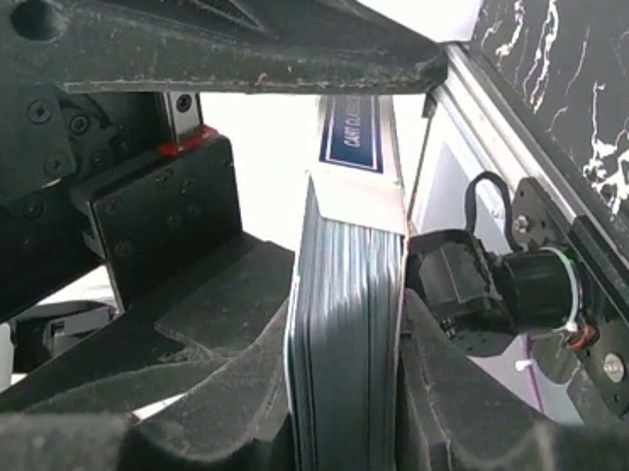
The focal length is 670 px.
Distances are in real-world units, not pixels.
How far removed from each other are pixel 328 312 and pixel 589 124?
423 mm

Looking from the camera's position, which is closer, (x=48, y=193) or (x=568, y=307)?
(x=48, y=193)

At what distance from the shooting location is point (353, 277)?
0.328 ft

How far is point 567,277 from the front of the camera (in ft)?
1.566

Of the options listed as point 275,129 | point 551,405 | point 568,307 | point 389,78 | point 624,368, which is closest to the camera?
point 389,78

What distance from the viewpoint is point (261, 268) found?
0.691 feet

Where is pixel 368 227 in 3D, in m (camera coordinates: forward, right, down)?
(0.104, 0.009, -0.001)

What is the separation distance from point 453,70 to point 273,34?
584 mm

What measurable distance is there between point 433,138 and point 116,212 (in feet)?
1.995

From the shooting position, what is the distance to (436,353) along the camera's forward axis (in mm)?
102

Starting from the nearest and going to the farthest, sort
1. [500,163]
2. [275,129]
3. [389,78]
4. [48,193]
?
1. [389,78]
2. [48,193]
3. [500,163]
4. [275,129]

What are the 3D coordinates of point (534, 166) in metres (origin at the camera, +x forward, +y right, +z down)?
(0.541, 0.184, -0.057)

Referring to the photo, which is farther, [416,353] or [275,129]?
[275,129]

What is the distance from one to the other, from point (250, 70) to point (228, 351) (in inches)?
3.25

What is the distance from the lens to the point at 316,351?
3.71 inches

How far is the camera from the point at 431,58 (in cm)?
13.5

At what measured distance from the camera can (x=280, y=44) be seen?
0.133 m

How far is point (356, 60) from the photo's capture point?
0.133 m

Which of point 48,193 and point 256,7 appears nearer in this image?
point 256,7

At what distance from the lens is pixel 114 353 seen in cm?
18.8

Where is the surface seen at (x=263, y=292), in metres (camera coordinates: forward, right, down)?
(0.201, -0.015, 0.017)

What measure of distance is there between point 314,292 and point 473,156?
0.591m

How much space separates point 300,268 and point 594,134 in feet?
1.374
